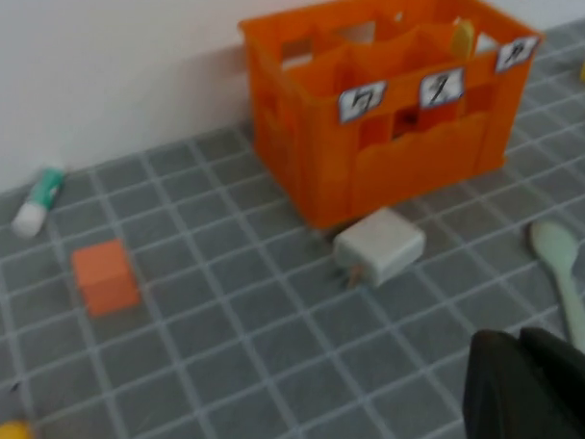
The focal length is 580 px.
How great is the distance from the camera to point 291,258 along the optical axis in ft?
1.54

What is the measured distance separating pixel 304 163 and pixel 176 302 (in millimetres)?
146

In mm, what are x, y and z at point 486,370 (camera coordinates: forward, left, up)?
(99, -33, -26)

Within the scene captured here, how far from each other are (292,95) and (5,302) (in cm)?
26.9

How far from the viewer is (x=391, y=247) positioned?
0.44 meters

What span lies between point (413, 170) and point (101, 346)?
282 mm

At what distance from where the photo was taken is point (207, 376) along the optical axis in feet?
1.29

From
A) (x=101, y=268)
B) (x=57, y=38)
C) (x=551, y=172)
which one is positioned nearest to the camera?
(x=101, y=268)

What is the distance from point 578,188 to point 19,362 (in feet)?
1.55

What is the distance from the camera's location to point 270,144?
0.52 meters

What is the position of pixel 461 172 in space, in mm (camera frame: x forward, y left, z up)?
(523, -151, 42)

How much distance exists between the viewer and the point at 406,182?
497 mm

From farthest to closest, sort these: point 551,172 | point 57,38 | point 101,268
point 551,172 → point 57,38 → point 101,268

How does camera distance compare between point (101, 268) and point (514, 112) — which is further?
point (514, 112)

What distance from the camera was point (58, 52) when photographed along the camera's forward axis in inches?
18.86

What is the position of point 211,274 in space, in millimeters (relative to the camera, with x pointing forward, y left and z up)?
(458, 64, -44)

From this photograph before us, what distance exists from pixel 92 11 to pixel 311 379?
1.096 ft

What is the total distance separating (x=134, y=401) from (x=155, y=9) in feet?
1.04

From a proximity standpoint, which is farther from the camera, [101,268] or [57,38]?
[57,38]

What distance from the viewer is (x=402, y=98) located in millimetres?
428

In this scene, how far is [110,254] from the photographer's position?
16.83 inches

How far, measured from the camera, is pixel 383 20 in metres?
0.53

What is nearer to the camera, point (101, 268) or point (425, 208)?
point (101, 268)
